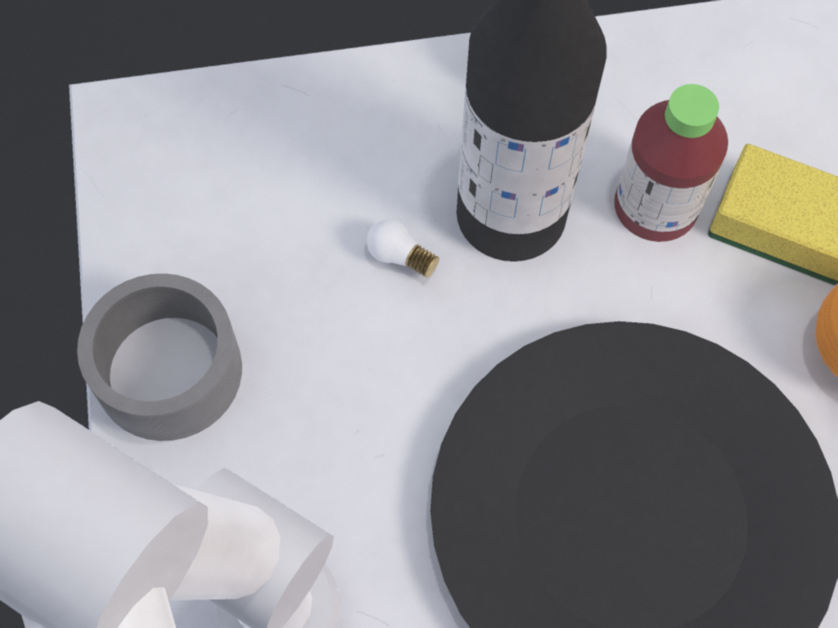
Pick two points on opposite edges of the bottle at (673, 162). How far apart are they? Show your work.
True size ≈ 5.6 cm
Edge pixels: (629, 148), (715, 176)
Size in pixels = √((715 − 629)² + (176 − 148)²) = 90 px
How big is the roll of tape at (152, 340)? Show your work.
True size ≈ 10.4 cm
Edge pixels: (119, 285), (205, 428)
Size in pixels = √((205 − 119)² + (428 − 285)²) = 167 px
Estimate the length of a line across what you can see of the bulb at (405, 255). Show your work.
True size ≈ 4.9 cm
Edge pixels: (372, 226), (428, 276)
Size in pixels = √((428 − 372)² + (276 − 226)²) = 75 px
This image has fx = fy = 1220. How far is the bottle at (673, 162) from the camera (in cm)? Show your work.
Depth = focal length × true size ÷ size in pixels = 1220 × 5.6 ÷ 90 = 75.9 cm
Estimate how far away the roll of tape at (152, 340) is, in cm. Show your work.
Depth = focal length × true size ÷ size in pixels = 1220 × 10.4 ÷ 167 = 76.0 cm
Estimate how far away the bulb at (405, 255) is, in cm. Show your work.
Depth = focal length × true size ÷ size in pixels = 1220 × 4.9 ÷ 75 = 79.7 cm
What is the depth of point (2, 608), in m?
1.581
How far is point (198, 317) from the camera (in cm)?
79.4
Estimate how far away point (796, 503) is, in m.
0.745
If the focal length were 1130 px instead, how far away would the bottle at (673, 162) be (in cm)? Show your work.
Depth = focal length × true size ÷ size in pixels = 1130 × 5.6 ÷ 90 = 70.3 cm
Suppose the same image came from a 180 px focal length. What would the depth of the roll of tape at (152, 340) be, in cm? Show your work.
Depth = focal length × true size ÷ size in pixels = 180 × 10.4 ÷ 167 = 11.2 cm
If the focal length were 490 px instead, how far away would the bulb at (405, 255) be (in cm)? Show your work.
Depth = focal length × true size ÷ size in pixels = 490 × 4.9 ÷ 75 = 32.0 cm
